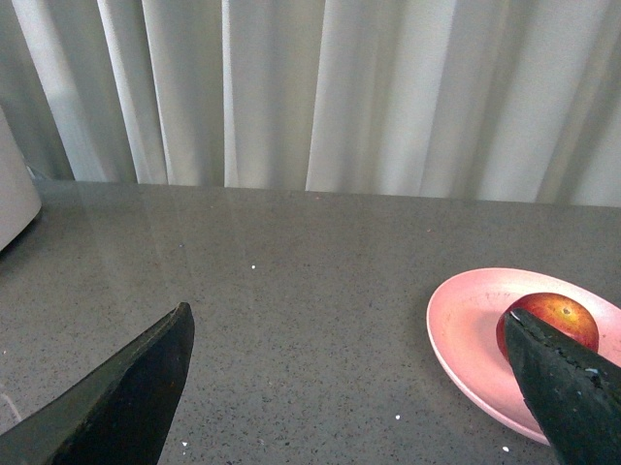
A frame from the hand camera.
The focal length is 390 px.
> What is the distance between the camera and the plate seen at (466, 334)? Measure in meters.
About 0.416 meters from the camera.
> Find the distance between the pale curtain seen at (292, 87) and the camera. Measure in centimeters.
It's 63.6 centimeters away.
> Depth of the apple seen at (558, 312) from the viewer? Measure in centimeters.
34.1 centimeters, roughly.
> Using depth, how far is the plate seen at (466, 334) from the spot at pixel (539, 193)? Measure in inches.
~16.6 inches
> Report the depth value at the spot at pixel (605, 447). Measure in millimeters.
Its depth is about 70 millimeters.
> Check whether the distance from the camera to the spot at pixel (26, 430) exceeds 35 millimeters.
yes
